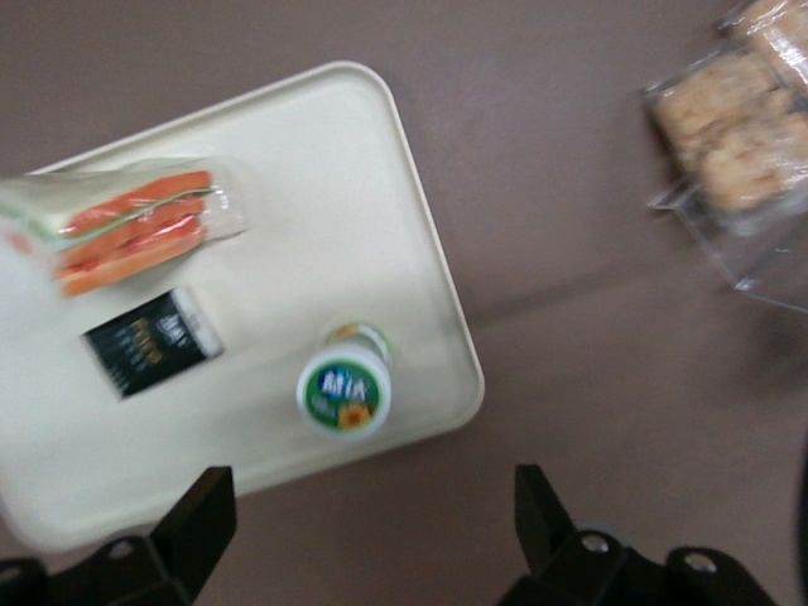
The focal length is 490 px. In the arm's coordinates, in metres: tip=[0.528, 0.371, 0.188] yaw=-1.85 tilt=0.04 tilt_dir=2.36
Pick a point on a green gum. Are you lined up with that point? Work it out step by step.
Green gum: at (344, 393)
Where the gripper would land: (402, 331)
Gap right in the picture ≈ -0.028 m
Gap up in the picture ≈ -0.013 m
Picture right, in the arm's axes = (cos(yaw), sin(yaw)) = (cos(-1.85), sin(-1.85)) = (-0.276, -0.961)
Picture up, in the arm's axes = (-sin(yaw), cos(yaw)) = (0.961, -0.276)
Move = gap right · picture right + gap up · picture up = -0.028 · (-0.276, -0.961) + (-0.013) · (0.961, -0.276) = (-0.005, 0.030) m
New position = tip + move = (0.528, 0.371) + (-0.005, 0.030) = (0.523, 0.401) m
Distance to move = √((-0.005)² + 0.030²) = 0.030 m
Lined up (within 0.02 m)? 0.030 ≥ 0.02, so no
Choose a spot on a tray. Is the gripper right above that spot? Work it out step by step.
Tray: at (417, 322)
Where the gripper would land: (402, 331)
Gap right in the picture ≈ 0.011 m
Gap up in the picture ≈ 0.006 m
Picture right, in the arm's axes = (cos(yaw), sin(yaw)) = (cos(-1.85), sin(-1.85)) = (-0.276, -0.961)
Picture up, in the arm's axes = (-sin(yaw), cos(yaw)) = (0.961, -0.276)
Move = gap right · picture right + gap up · picture up = 0.011 · (-0.276, -0.961) + 0.006 · (0.961, -0.276) = (0.003, -0.012) m
New position = tip + move = (0.528, 0.371) + (0.003, -0.012) = (0.531, 0.359) m
Distance to move = √(0.003² + (-0.012)²) = 0.012 m
Lined up (within 0.02 m)? 0.012 < 0.02, so yes
